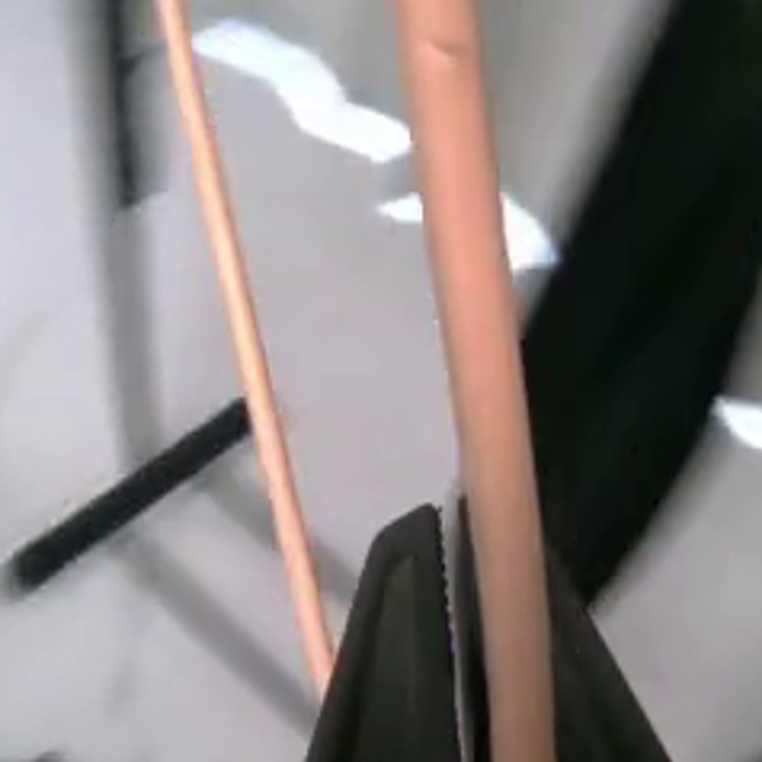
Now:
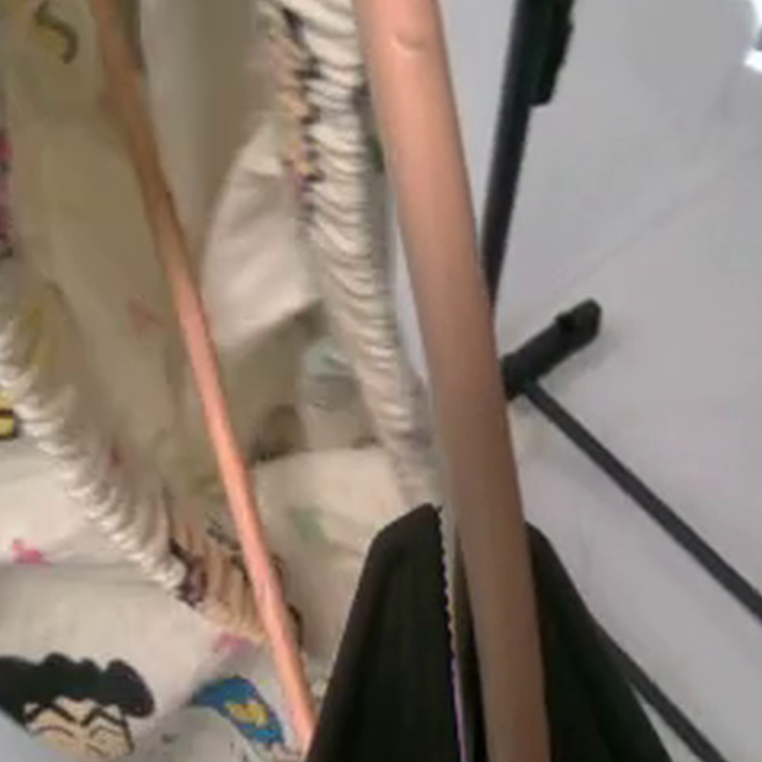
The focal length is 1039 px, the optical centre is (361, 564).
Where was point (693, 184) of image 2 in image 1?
[340, 294]
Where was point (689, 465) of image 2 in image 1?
[340, 523]
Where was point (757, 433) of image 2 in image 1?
[398, 494]
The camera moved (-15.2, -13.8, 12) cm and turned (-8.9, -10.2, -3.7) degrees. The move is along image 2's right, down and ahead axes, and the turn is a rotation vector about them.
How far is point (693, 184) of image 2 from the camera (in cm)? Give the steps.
In image 1: (340, 294)
Lens distortion: small
With the camera's turn undone = (340, 294) rotated by (8.9, 10.2, 3.7) degrees = (555, 113)
Shift in x = 555 - 693 = -138 px
Pixels from centre = 555 - 361 = 194 px
Depth = (focal length · move right - pixels from centre · move ahead) / shift = (1039 · (-15.2) - 194 · 12) / (-138) = (-15792.8 - 2328) / (-138) = -18120.8 / (-138) = 131.3 cm
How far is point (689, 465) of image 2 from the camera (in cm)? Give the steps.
In image 1: (340, 523)
Lens distortion: small
With the camera's turn undone = (340, 523) rotated by (8.9, 10.2, 3.7) degrees = (536, 362)
Shift in x = 536 - 689 = -153 px
Pixels from centre = 536 - 361 = 175 px
Depth = (focal length · move right - pixels from centre · move ahead) / shift = (1039 · (-15.2) - 175 · 12) / (-153) = (-15792.8 - 2100) / (-153) = -17892.8 / (-153) = 116.9 cm
